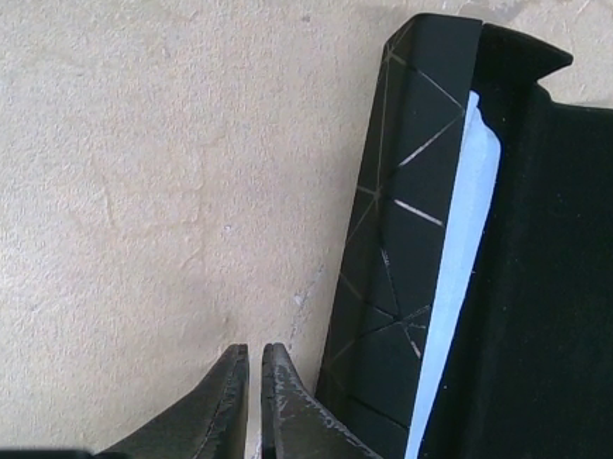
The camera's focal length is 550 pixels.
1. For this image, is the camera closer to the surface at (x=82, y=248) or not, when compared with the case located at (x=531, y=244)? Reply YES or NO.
YES
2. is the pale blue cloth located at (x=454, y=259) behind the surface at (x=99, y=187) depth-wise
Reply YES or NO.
YES
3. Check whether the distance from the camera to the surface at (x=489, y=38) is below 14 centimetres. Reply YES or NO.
NO
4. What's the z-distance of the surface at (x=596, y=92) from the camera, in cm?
21.3 centimetres
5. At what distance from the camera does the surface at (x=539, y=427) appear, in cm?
18.5 centimetres
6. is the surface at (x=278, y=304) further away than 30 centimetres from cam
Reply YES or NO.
NO
